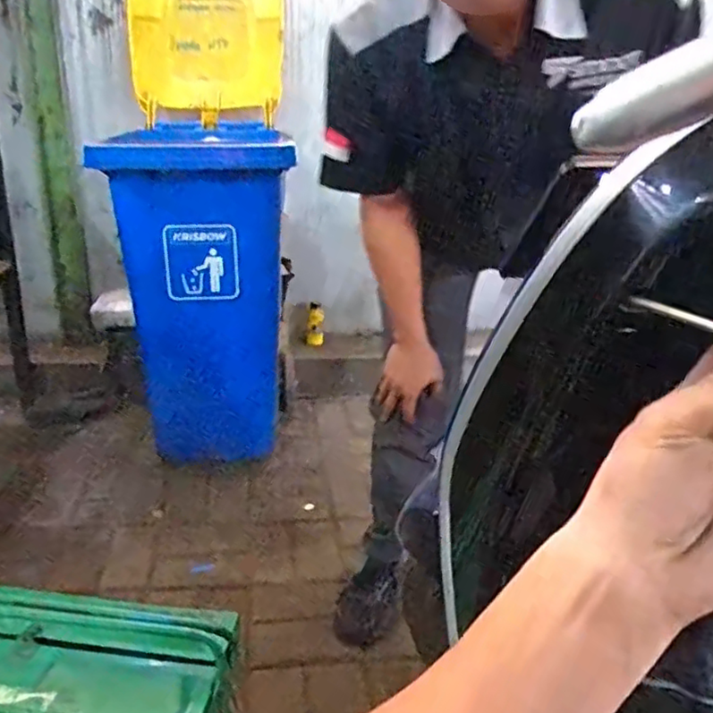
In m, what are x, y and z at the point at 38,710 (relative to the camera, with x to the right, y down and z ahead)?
(-0.429, 0.477, 0.831)

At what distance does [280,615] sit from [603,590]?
4.194 feet

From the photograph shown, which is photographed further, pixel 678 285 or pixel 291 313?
pixel 291 313

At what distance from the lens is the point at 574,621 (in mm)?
248

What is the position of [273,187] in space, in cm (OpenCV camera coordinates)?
(-19.7, -39.9, 145.5)

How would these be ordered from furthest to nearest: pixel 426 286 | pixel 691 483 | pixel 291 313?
pixel 291 313
pixel 426 286
pixel 691 483

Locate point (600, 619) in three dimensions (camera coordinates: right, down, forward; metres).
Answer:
(0.093, 0.101, 0.247)

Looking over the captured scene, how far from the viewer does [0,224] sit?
193.3 centimetres

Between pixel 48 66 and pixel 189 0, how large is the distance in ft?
1.605

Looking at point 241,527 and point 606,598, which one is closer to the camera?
point 606,598

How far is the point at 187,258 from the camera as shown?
1487 mm

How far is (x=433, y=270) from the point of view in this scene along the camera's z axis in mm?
1054

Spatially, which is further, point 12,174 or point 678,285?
point 12,174

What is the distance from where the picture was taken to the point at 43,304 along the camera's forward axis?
225.2cm

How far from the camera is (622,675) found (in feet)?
0.807

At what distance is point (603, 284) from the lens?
0.351 metres

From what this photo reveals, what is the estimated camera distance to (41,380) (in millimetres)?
2116

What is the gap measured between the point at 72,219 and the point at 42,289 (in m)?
0.305

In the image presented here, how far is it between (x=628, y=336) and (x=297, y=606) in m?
1.254

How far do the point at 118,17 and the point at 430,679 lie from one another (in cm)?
212.9

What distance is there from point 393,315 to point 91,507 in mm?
970

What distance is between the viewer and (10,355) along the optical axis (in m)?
2.262

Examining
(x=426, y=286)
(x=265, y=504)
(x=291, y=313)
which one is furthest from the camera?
(x=291, y=313)
